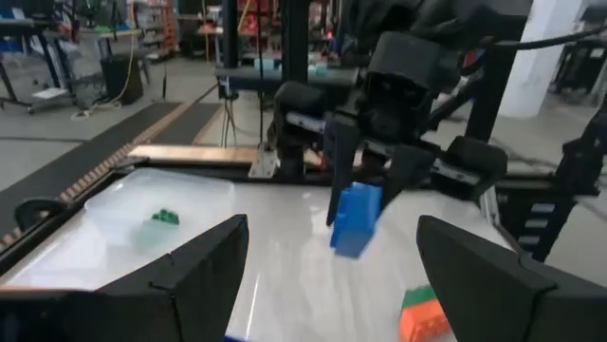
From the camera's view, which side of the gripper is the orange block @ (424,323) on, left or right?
Right
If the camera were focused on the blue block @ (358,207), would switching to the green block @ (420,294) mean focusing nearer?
No
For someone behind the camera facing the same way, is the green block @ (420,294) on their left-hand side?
No
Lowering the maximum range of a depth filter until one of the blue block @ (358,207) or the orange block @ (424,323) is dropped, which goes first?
The orange block
